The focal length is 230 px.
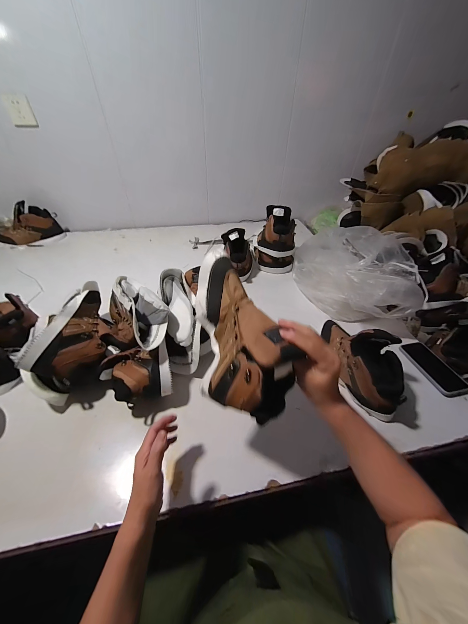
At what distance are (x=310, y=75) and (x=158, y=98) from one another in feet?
2.12

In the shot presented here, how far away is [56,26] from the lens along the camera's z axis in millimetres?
1022

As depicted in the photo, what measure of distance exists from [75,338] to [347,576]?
2.594ft

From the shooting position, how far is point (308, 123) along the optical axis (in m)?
1.10

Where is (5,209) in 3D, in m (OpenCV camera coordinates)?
(-1.344, -0.604, 1.361)

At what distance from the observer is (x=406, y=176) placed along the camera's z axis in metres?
0.96

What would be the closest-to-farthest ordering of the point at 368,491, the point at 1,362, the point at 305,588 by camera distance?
the point at 368,491 < the point at 305,588 < the point at 1,362

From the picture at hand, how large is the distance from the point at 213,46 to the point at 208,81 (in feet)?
0.32

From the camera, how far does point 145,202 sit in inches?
47.00

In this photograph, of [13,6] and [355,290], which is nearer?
[355,290]

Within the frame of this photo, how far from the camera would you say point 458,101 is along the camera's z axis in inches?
46.25

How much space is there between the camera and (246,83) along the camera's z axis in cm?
96.5

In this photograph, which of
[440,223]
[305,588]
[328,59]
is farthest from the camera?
[328,59]

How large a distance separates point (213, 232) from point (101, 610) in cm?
122.1

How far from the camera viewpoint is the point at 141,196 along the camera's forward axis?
3.850ft

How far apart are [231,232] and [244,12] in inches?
30.08

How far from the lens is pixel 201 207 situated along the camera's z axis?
4.083 ft

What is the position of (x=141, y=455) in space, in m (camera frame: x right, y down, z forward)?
(-0.138, 0.215, 0.346)

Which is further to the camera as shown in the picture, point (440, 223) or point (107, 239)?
point (107, 239)

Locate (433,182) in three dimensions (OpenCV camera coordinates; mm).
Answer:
(853, -553, 986)

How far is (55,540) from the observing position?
15.10 inches

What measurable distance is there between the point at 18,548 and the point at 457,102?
7.304 ft

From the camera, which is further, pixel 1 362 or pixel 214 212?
pixel 214 212
